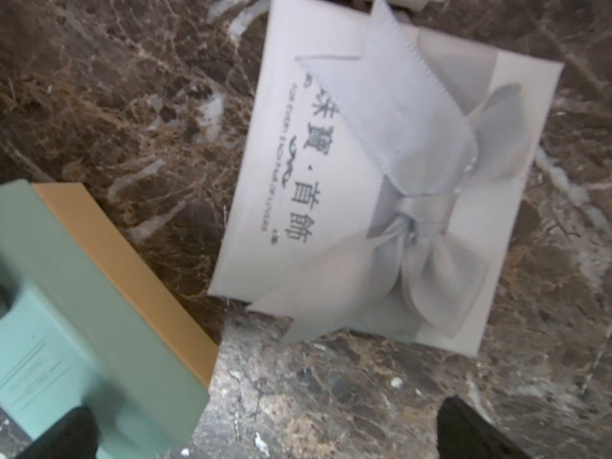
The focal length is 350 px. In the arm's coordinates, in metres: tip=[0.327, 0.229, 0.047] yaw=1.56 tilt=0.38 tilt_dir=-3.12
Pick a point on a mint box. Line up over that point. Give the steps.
Mint box: at (92, 290)
Going straight down, the gripper lands at: (268, 357)
Error right in the picture ≈ -0.049 m
Error up in the picture ≈ 0.032 m
Picture right, in the arm's axes = (cos(yaw), sin(yaw)) = (cos(1.56), sin(1.56)) = (0.011, 1.000)
Picture up, in the arm's axes = (-sin(yaw), cos(yaw)) = (-1.000, 0.011)
Move = error right × picture right + error up × picture up = -0.049 × (0.011, 1.000) + 0.032 × (-1.000, 0.011) = (-0.033, -0.049) m
Target = tip + move = (0.327, 0.229) + (-0.033, -0.049) = (0.294, 0.180) m
Length of the move = √((-0.033)² + (-0.049)²) = 0.059 m
Already lined up (within 0.02 m)? 0.059 ≥ 0.02, so no
